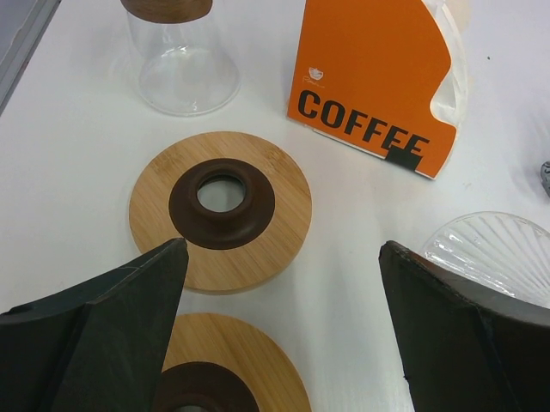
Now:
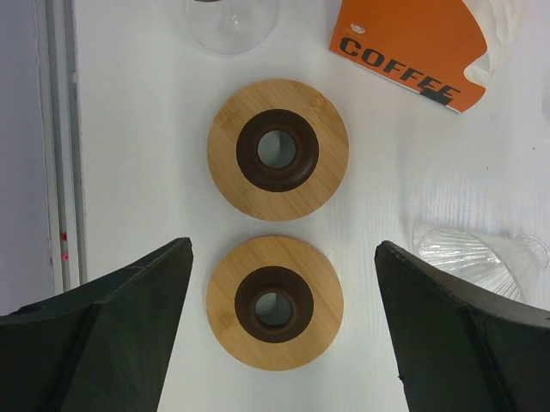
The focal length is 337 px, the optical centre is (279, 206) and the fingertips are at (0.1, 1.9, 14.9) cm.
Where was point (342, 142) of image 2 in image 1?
[303, 194]
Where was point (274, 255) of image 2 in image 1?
[203, 343]
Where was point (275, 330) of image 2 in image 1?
out of view
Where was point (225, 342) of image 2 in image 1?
out of view
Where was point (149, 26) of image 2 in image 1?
[101, 88]
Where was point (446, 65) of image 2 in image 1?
[410, 103]
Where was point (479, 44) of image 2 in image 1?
[443, 59]
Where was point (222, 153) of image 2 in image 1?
[150, 199]
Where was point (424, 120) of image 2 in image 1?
[394, 186]
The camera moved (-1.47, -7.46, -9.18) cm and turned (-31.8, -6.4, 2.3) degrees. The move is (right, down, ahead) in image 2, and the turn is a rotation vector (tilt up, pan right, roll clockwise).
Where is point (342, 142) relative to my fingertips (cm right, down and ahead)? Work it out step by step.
In image 1: (303, 194)
Lens distortion: small
Corrected for the turn = (303, 194) rotated by (31.8, 6.4, -2.3) degrees = (346, -24)
Parallax in y = -24 - 142 = -166 px
Pixels from centre = -24 - 206 = -230 px
Depth = (focal length * move down - pixels from centre * move ahead) / parallax = (337 * (-7.46) - (-230) * (-9.18)) / (-166) = (-2514.02 - 2111.4) / (-166) = -4625.42 / (-166) = 27.9 cm
Right of the camera = (x - centre x) * depth / focal length = (342 - 279) * 27.9 / 337 = 5.2 cm
Down from the camera = (y - centre y) * depth / focal length = (142 - 206) * 27.9 / 337 = -5.3 cm
Offset = (right, down, depth) - fingertips = (5.2, -5.3, 27.9) - (0.1, 1.9, 14.9) = (5.1, -7.2, 13.0) cm
Between the fingers? no
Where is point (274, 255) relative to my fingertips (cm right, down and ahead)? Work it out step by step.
In image 1: (203, 343)
Lens distortion: small
Corrected for the turn = (203, 343) rotated by (31.8, 6.4, -2.3) degrees = (247, 150)
Parallax in y = 150 - 255 = -105 px
Pixels from centre = 150 - 206 = -56 px
Depth = (focal length * move down - pixels from centre * move ahead) / parallax = (337 * (-7.46) - (-56) * (-9.18)) / (-105) = (-2514.02 - 514.08) / (-105) = -3028.1 / (-105) = 28.8 cm
Right of the camera = (x - centre x) * depth / focal length = (274 - 279) * 28.8 / 337 = -0.4 cm
Down from the camera = (y - centre y) * depth / focal length = (255 - 206) * 28.8 / 337 = 4.2 cm
Offset = (right, down, depth) - fingertips = (-0.4, 4.2, 28.8) - (0.1, 1.9, 14.9) = (-0.5, 2.3, 13.9) cm
Between the fingers? no
